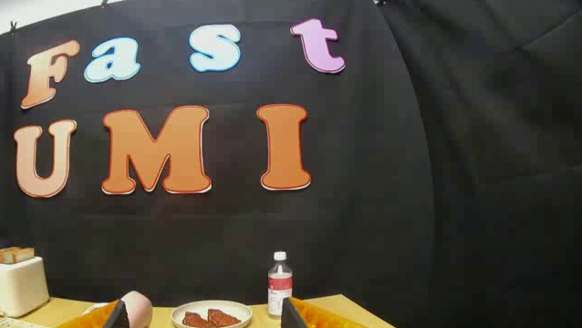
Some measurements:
Using depth, how far is the white toaster at (12,284) from the surface at (36,218), in mm? Just the number.
397
What's the length of the vector from the surface at (19,211) to the surface at (131,37), in mm? Just the number.
857
Is the white toaster at (12,284) or the surface at (19,211) the nearer one?
white toaster at (12,284)
